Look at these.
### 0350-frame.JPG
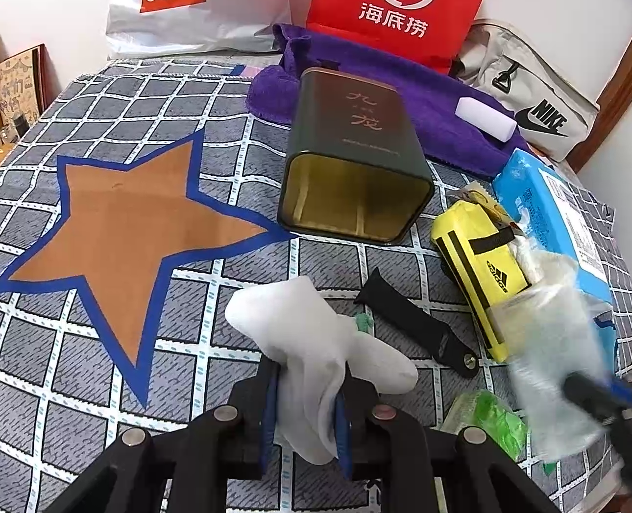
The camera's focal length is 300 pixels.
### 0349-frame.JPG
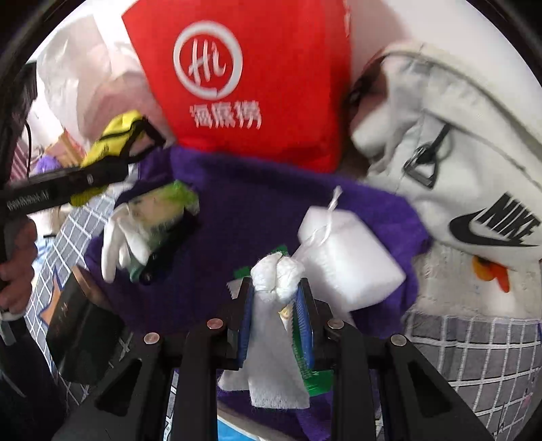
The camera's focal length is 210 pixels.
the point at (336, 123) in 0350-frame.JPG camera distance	15.4 cm
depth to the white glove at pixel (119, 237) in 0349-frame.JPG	18.2 cm
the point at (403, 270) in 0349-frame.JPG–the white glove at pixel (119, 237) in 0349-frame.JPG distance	27.3 cm
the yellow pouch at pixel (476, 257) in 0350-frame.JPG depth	17.7 cm
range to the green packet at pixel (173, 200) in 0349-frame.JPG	21.5 cm
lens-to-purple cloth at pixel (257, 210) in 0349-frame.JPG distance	22.2 cm
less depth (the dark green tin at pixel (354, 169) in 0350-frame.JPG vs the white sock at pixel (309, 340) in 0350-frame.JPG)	the white sock
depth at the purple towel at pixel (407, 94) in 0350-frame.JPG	34.7 cm
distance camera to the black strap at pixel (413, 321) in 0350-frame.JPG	16.8 cm
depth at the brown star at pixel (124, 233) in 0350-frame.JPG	15.4 cm
